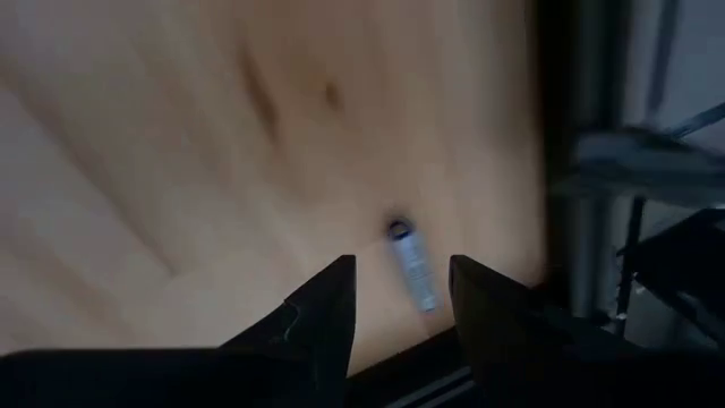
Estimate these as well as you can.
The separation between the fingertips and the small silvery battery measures 3.8 cm.
